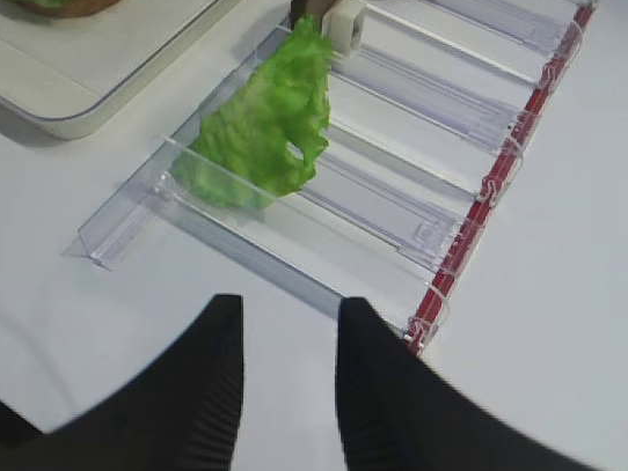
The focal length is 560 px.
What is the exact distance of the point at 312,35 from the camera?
11.06 inches

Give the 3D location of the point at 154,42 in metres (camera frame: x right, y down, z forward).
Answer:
(-0.112, -0.136, 0.390)

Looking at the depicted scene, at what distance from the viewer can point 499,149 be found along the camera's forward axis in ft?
1.228

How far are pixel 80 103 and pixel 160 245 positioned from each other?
0.386 ft

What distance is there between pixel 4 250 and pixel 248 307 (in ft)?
0.443

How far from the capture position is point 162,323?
0.958 ft

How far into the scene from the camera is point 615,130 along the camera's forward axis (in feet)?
1.289

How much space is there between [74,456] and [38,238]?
0.278 m

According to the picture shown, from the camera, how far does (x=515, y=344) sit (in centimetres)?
30.6

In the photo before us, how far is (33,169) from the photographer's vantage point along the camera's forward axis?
0.330 m

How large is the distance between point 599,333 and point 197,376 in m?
0.288

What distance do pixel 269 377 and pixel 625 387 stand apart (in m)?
0.182

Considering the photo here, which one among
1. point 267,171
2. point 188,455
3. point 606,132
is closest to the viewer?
point 188,455

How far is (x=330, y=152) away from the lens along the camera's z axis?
36.0cm

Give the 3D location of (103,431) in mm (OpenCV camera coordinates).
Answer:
(-25, 23, 68)

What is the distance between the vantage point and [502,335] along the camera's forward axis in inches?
12.13

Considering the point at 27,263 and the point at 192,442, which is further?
the point at 27,263

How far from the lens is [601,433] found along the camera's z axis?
0.288 m

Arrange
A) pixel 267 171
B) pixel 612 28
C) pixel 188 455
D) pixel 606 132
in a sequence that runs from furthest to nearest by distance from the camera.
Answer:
pixel 612 28 > pixel 606 132 > pixel 267 171 > pixel 188 455

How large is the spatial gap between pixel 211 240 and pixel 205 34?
0.567ft

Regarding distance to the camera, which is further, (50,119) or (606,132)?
(606,132)

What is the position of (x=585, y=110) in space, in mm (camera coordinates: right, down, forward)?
(189, -88, 400)

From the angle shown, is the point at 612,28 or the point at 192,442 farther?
the point at 612,28
